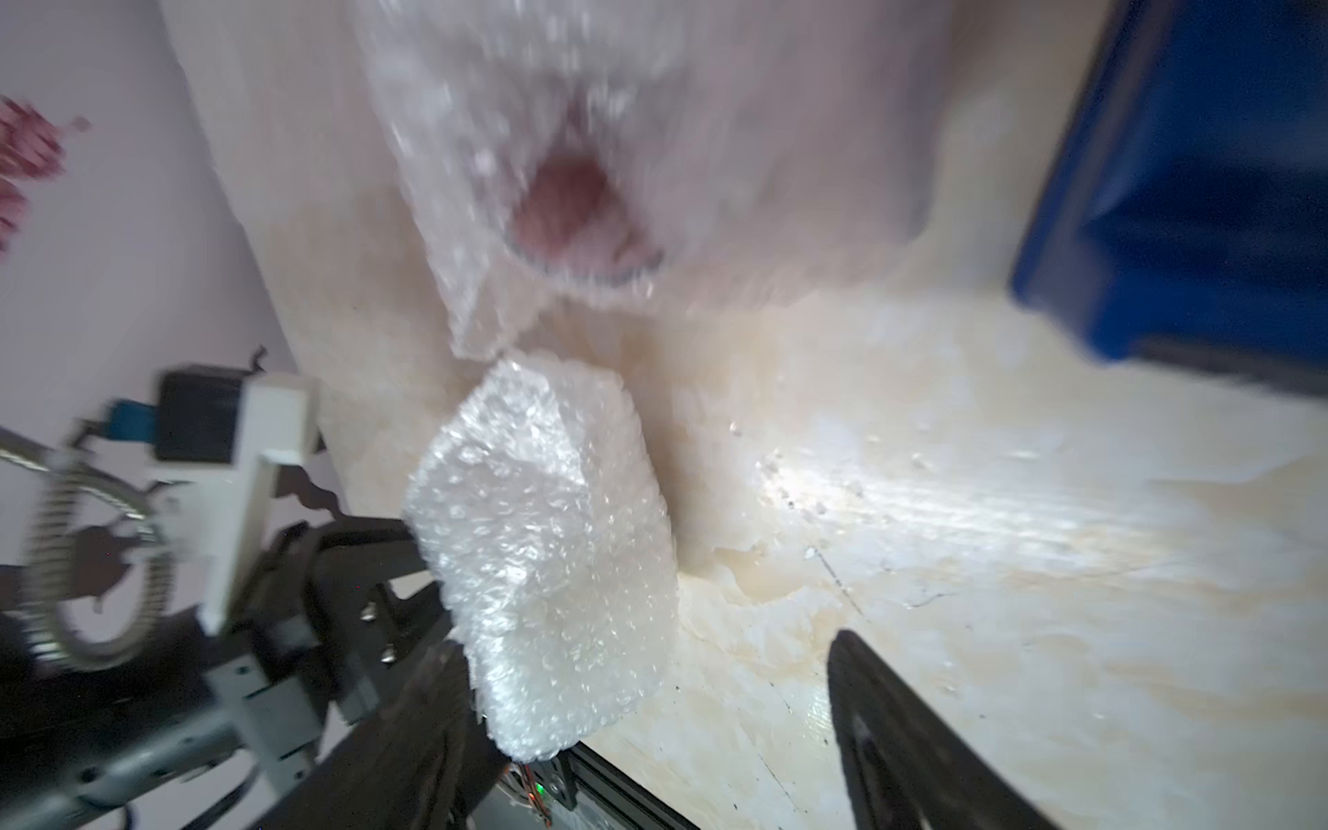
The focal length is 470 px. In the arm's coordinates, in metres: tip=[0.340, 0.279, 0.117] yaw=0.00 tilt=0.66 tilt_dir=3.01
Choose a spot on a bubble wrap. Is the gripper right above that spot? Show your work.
Bubble wrap: at (537, 517)
Where the gripper would land: (829, 455)
Gap right in the picture: about -0.066 m
Gap up in the picture: about -0.008 m
Picture right, in the arm's axes = (cos(yaw), sin(yaw)) = (cos(0.00), sin(0.00)) = (1.000, 0.000)
Picture up, in the arm's axes = (-sin(yaw), cos(yaw)) = (0.000, 1.000)
Move = gap right * picture right + gap up * picture up = -0.066 * (1.000, 0.000) + (-0.008) * (0.000, 1.000) = (-0.066, -0.008) m
Target = tip + move = (0.340, 0.279) + (-0.066, -0.008) = (0.274, 0.271) m
Length of the move = sqrt((-0.066)^2 + (-0.008)^2) = 0.066 m
Lined up (within 0.02 m)? 0.066 >= 0.02, so no
